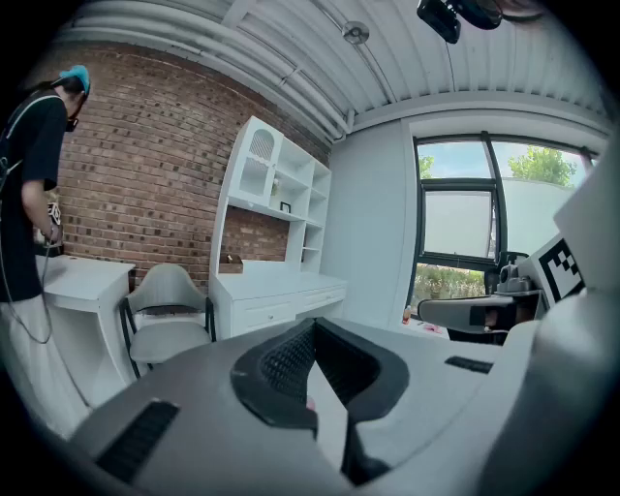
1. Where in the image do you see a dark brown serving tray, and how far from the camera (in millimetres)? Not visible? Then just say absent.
absent
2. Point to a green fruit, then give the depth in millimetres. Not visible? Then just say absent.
absent
